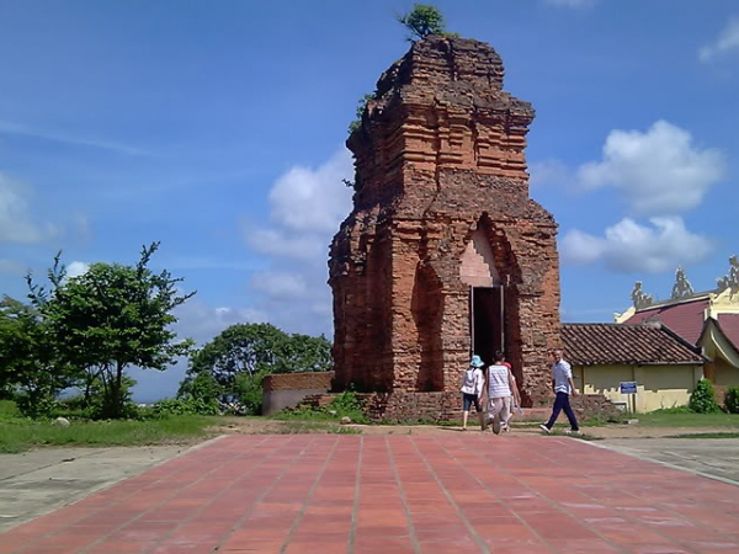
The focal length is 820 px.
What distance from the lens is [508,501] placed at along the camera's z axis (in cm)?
605

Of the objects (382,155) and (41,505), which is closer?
(41,505)

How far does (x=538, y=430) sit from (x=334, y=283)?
8175mm

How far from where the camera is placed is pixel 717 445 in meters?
10.7

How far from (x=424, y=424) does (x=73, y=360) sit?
7.20 meters

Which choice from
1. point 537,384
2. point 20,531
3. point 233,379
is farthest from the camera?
point 233,379

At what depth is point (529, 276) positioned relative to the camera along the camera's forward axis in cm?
1853

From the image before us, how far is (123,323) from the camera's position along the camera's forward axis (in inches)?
644

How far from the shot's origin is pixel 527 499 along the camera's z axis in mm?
6143

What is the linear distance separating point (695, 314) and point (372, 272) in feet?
49.1

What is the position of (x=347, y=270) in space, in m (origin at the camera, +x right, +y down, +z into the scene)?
(-0.51, -0.16, 19.42)

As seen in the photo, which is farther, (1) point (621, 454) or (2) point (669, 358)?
(2) point (669, 358)

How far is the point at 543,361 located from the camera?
18.3m

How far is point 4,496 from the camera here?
659cm

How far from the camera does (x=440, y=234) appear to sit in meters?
18.2

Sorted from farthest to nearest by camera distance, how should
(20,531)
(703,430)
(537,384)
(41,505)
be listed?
(537,384), (703,430), (41,505), (20,531)

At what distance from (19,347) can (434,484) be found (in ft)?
42.8

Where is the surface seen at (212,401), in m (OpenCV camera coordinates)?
(-4.43, 3.53, 23.23)

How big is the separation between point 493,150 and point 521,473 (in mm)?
13252

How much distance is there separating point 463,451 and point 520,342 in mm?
8975

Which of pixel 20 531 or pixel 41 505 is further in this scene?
pixel 41 505

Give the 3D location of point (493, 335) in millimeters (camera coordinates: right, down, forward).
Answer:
(3002, 1417, 19682)

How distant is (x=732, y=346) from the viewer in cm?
2555
